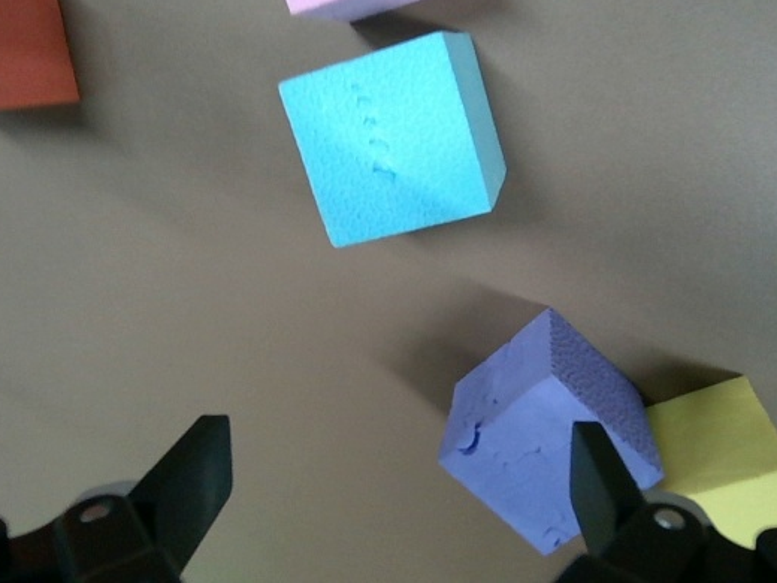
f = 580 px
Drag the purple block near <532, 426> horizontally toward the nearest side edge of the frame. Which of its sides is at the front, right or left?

right

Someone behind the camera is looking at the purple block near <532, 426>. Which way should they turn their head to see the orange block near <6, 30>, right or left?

left

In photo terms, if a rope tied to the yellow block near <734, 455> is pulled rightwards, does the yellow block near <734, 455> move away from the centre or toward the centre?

away from the centre

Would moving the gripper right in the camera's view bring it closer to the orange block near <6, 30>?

no

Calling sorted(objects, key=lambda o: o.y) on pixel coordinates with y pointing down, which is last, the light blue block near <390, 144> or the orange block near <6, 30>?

the light blue block

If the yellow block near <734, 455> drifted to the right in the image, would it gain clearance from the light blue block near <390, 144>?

yes

